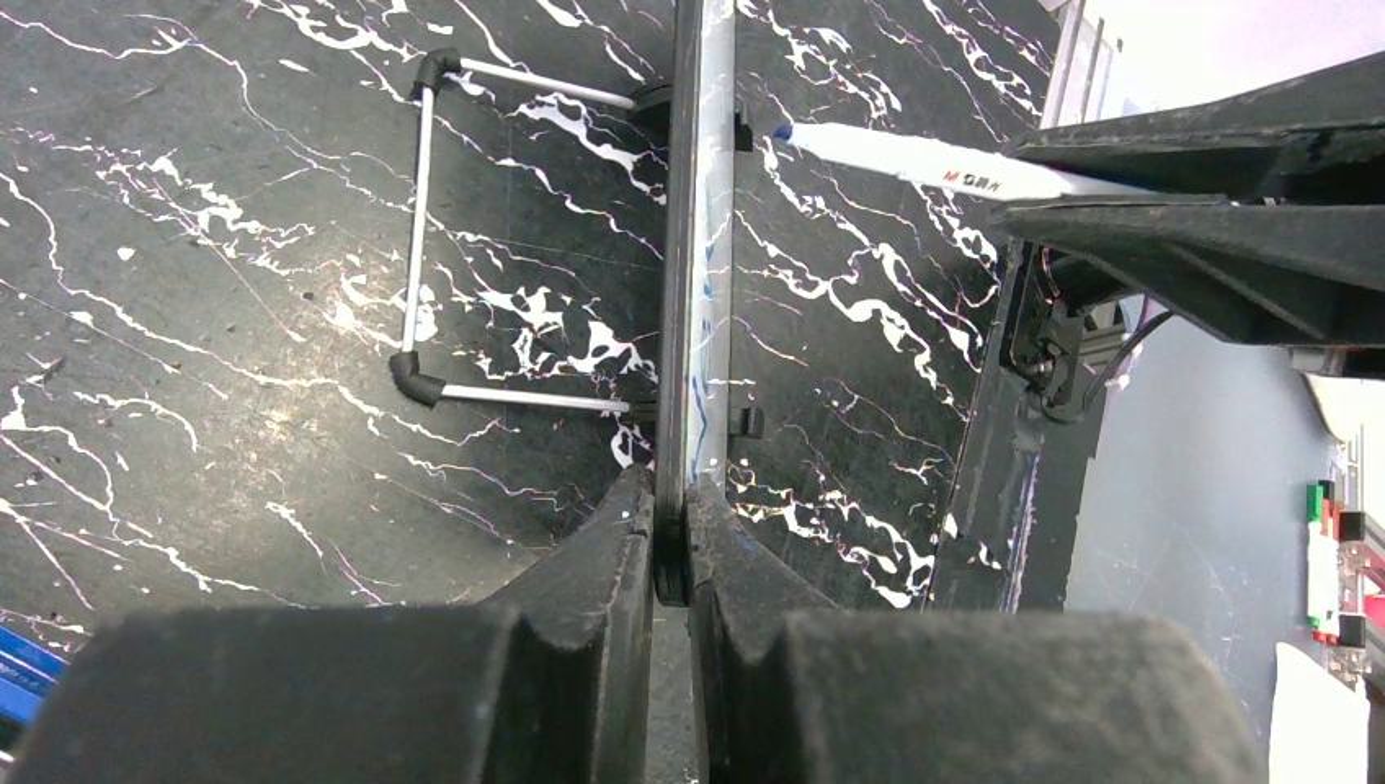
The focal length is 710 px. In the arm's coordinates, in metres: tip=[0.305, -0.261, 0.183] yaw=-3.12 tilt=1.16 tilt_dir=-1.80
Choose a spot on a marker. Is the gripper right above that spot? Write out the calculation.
Marker: at (935, 164)
Spot straight below the gripper: (469, 517)
Offset right in the picture ≈ 0.051 m
Offset up in the picture ≈ 0.073 m
Picture right, in the arm's axes = (cos(yaw), sin(yaw)) = (cos(-3.12), sin(-3.12)) = (-1.000, -0.022)
Picture up, in the arm's axes = (-sin(yaw), cos(yaw)) = (0.022, -1.000)
Move = offset right * picture right + offset up * picture up = 0.051 * (-1.000, -0.022) + 0.073 * (0.022, -1.000) = (-0.049, -0.074) m
Goal = tip + move = (0.305, -0.261) + (-0.049, -0.074) = (0.256, -0.335) m
Length of the move = sqrt((-0.049)^2 + (-0.074)^2) = 0.089 m
Lined up (within 0.02 m)? 0.089 >= 0.02, so no
